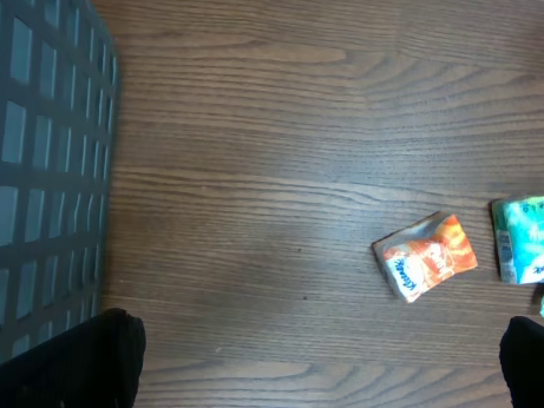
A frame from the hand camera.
> With respect to the picture, does the small orange packet head down or up to reach the grey plastic basket at pixel (27, 50)?
up
> Quick check: is the small orange packet more than 2.3cm wide? Write 1 for yes and 0 for no.
1
> If the grey plastic basket at pixel (27, 50) were pushed to the small orange packet, would it move closer to the viewer or farther from the viewer?
farther
> which direction does the small orange packet need to be dragged to reach the grey plastic basket at pixel (27, 50), right or left?
left
